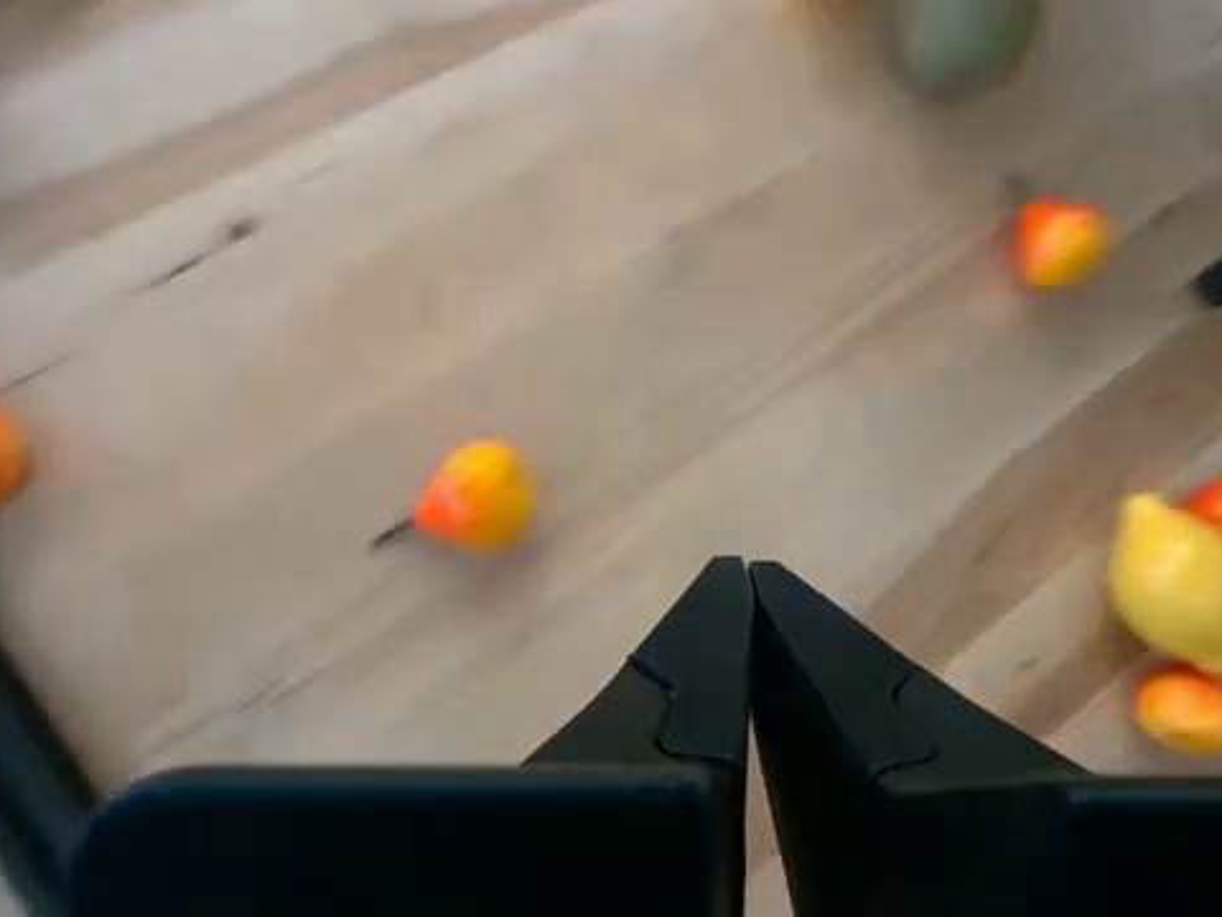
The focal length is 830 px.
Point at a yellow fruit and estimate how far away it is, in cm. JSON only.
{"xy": [1177, 569], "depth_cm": 27.4}
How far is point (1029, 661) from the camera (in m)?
0.296
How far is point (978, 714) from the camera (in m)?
0.066
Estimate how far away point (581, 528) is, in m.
0.269
